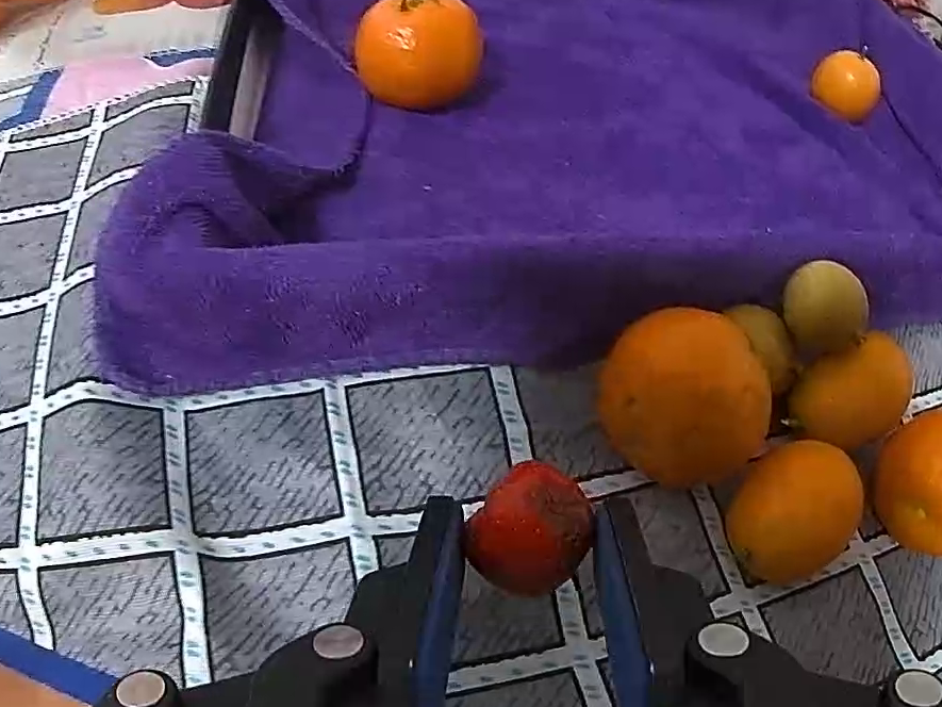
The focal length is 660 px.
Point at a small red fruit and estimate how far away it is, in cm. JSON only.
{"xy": [530, 541], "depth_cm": 10.7}
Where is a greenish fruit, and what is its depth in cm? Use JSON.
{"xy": [826, 307], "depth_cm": 15.5}
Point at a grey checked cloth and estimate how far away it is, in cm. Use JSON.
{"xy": [6, 273], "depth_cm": 15.2}
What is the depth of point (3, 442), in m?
0.125
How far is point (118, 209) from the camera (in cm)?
12.7
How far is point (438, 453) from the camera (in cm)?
15.3
